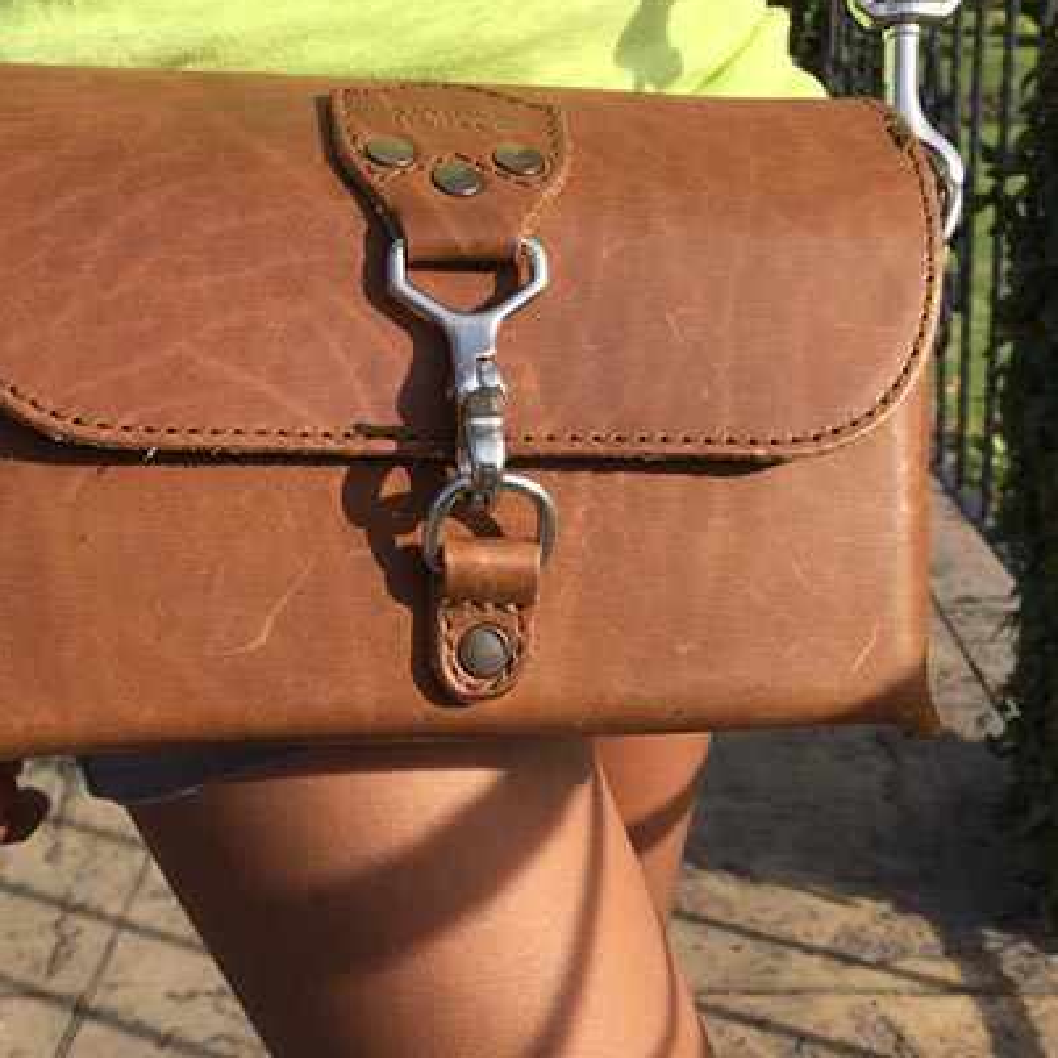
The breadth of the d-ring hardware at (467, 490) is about 30 mm.
